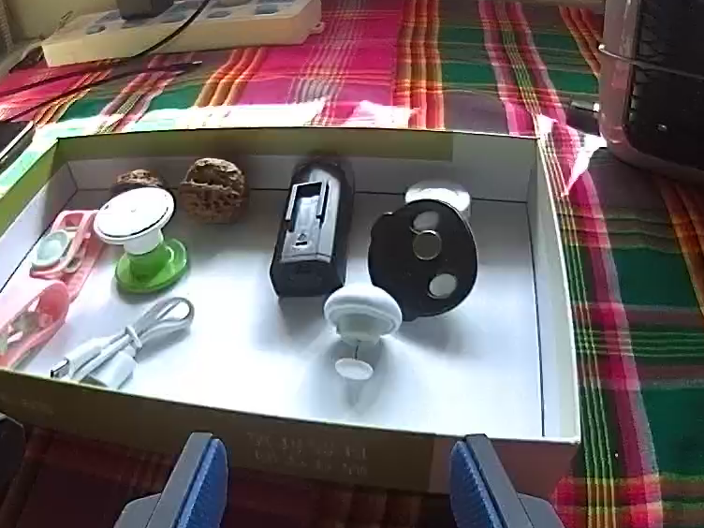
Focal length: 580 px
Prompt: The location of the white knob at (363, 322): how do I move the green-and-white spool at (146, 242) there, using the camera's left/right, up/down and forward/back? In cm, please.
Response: right: 8.4 / down: 3.0 / back: 3.2

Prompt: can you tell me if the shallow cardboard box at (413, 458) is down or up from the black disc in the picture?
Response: down

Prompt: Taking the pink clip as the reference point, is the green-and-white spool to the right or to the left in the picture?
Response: right

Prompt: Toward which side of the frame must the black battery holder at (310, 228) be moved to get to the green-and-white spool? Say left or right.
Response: left

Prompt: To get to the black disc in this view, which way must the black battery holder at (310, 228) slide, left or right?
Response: right

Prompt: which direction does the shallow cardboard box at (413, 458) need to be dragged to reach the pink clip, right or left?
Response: left

